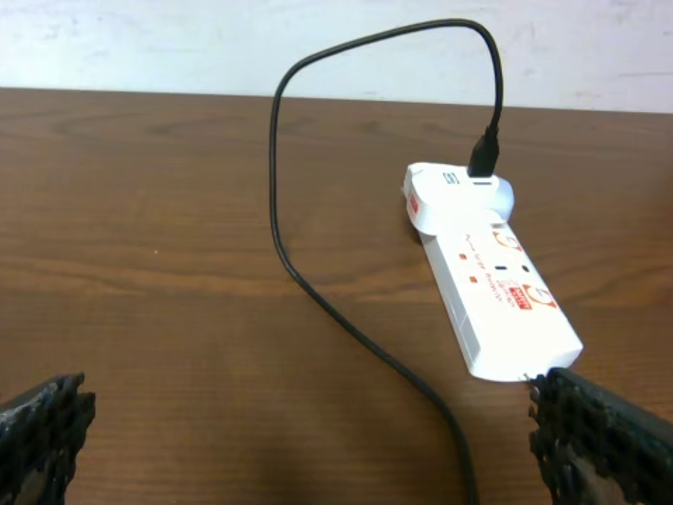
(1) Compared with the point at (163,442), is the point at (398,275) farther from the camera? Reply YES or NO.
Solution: YES.
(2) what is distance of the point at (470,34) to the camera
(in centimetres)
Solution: About 53.6 cm.
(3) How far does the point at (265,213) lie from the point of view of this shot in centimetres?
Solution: About 36.4 cm.
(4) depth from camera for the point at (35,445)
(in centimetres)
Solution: About 7.0 cm.
